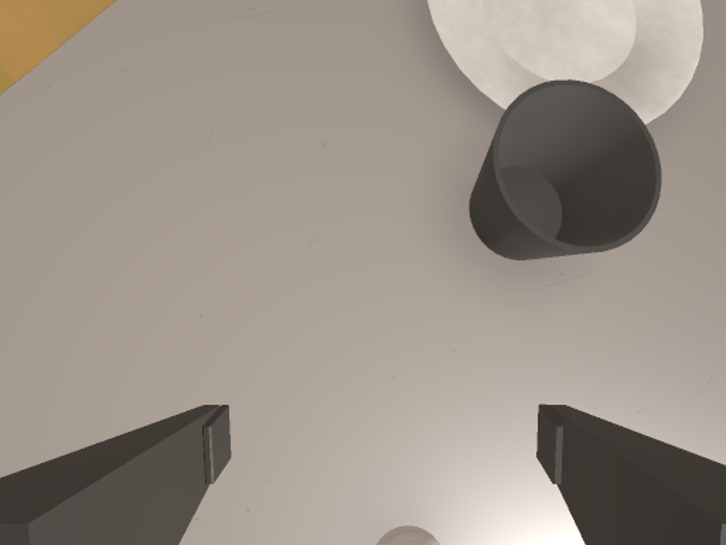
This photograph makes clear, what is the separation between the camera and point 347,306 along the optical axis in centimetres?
30.5

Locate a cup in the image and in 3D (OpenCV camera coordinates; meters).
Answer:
(565, 174), at (0.124, -0.060, 0.321)

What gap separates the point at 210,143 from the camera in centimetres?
31.4

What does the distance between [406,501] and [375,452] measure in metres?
0.032

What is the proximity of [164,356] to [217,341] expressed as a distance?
28 mm

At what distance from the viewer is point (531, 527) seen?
292 millimetres

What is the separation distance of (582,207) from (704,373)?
0.135 m

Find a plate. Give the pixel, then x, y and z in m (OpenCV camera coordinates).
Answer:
[569, 21], at (0.141, -0.171, 0.361)

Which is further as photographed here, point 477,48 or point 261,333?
point 477,48

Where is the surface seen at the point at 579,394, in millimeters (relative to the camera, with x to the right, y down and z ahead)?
(132, 74, 312)

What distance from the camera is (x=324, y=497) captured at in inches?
11.10

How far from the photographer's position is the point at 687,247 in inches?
13.48

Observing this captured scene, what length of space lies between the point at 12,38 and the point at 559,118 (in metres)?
0.601

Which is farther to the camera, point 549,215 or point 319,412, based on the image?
point 549,215

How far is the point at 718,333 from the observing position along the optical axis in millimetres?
333

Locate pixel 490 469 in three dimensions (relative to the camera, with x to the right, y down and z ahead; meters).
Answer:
(0.073, 0.113, 0.296)

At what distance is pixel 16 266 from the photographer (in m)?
0.287

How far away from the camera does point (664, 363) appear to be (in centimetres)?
32.3
